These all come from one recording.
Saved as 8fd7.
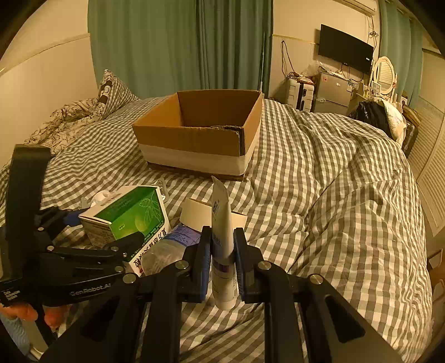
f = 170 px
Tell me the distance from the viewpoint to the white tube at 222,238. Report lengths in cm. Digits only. 9.6
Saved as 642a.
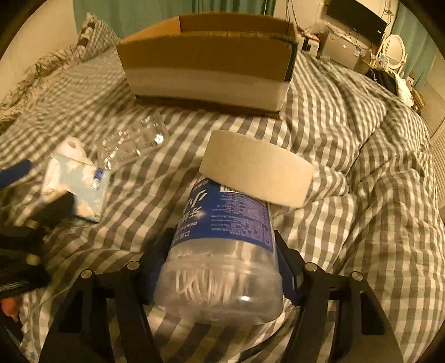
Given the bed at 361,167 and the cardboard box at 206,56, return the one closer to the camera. cardboard box
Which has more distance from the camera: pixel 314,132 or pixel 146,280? pixel 314,132
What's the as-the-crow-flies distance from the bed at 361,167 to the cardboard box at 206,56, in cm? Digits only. 25.6
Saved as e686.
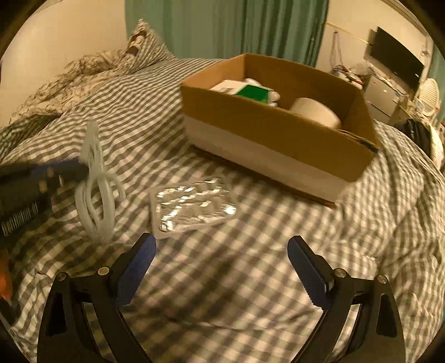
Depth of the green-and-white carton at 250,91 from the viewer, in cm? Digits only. 19.8
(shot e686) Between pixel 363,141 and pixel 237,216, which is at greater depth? pixel 237,216
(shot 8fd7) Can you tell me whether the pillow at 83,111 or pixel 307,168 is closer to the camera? pixel 307,168
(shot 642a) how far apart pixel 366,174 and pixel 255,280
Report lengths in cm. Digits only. 24.1
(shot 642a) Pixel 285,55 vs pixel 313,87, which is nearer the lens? pixel 285,55
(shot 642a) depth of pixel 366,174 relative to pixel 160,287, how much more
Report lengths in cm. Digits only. 12.1
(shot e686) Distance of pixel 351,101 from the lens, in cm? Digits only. 20.7
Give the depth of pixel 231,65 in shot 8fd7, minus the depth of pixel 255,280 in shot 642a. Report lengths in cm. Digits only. 176.1
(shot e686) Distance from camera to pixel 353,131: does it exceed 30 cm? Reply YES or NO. NO
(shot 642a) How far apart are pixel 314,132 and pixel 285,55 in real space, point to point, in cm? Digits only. 12.0
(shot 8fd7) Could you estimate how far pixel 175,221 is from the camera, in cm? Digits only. 25.6
